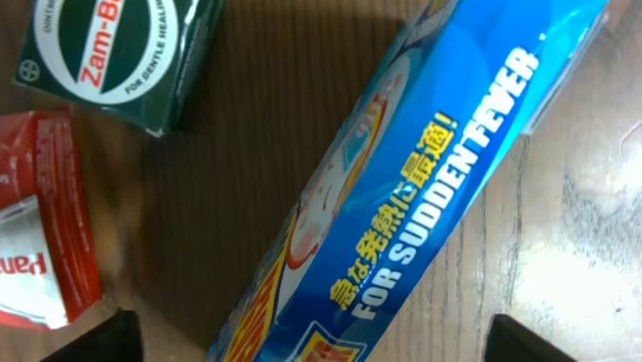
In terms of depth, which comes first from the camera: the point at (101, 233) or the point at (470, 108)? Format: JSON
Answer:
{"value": "point at (470, 108)"}
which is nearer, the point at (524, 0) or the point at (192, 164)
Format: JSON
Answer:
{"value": "point at (524, 0)"}
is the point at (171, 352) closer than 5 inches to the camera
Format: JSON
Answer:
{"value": false}
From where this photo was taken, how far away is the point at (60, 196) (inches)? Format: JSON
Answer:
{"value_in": 7.2}
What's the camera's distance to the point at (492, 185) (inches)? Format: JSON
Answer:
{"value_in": 7.3}
